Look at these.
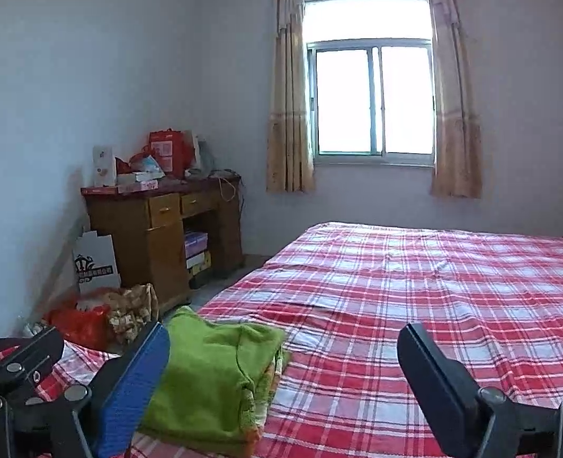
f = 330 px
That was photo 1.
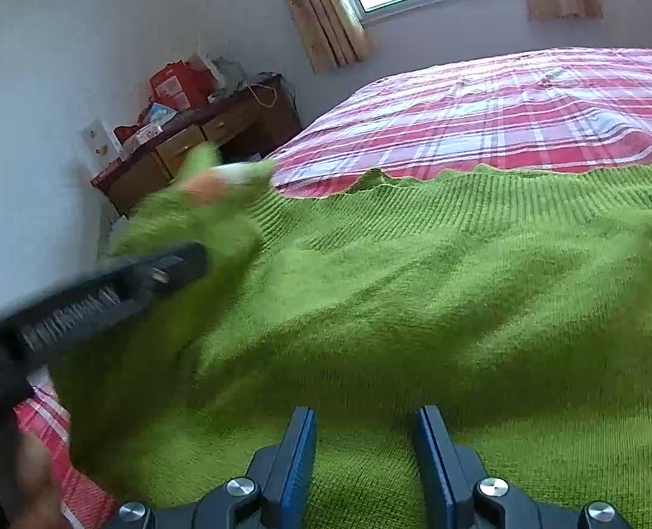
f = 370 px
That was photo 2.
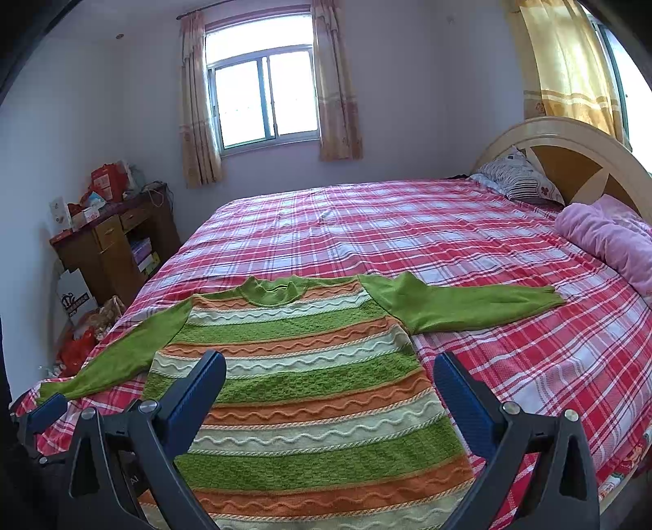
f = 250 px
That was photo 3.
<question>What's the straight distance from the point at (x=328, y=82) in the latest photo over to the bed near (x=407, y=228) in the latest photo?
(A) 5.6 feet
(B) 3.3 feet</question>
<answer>A</answer>
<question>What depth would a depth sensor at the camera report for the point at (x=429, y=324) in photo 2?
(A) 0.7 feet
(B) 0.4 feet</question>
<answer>B</answer>
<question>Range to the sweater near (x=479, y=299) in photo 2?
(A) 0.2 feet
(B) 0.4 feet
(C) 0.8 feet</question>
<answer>B</answer>
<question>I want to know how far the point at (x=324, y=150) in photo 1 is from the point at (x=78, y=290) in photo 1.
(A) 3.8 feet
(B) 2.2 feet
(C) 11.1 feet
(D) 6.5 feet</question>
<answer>D</answer>
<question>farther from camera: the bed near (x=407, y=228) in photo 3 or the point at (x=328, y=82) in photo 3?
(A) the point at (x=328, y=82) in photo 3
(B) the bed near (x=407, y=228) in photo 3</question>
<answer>A</answer>
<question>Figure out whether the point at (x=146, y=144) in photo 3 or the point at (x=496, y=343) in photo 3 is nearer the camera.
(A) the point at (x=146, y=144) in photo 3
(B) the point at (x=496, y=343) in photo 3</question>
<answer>B</answer>
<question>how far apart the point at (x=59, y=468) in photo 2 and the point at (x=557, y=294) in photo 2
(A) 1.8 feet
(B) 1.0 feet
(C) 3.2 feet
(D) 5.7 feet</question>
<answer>B</answer>
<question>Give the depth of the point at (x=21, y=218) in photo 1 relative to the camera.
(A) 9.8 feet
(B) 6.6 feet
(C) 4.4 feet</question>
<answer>C</answer>
